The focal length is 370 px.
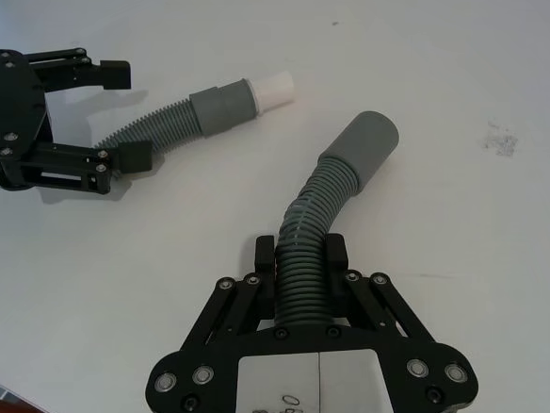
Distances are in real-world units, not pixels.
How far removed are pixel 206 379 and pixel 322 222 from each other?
0.09m

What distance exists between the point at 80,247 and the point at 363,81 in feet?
0.65

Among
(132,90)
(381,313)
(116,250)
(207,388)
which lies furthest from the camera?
(132,90)

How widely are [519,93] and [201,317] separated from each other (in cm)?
21.9

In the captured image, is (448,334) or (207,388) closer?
(207,388)

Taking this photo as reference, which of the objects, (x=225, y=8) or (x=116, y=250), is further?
(x=225, y=8)

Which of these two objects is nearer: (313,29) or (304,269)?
(304,269)

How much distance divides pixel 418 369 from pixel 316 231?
75mm

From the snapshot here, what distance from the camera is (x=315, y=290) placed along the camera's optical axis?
153 mm

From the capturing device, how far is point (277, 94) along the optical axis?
22.9cm

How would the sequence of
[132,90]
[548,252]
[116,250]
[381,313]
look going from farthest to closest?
1. [132,90]
2. [116,250]
3. [548,252]
4. [381,313]

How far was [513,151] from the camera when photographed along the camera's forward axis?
0.19m

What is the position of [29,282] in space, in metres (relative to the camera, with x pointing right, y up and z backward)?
(-0.127, -0.039, -0.194)

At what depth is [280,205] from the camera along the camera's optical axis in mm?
197

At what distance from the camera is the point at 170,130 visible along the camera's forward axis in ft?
0.70

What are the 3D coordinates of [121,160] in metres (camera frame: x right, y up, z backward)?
(-0.082, 0.025, -0.201)

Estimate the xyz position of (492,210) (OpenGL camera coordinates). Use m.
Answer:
(0.106, -0.002, -0.176)

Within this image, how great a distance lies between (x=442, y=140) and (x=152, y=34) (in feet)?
0.81

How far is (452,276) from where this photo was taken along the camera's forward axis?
6.38 inches

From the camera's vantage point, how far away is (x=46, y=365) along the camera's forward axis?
169 mm

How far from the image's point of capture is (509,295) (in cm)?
15.3

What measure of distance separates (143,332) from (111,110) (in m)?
0.17

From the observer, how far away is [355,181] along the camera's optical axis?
0.18 meters
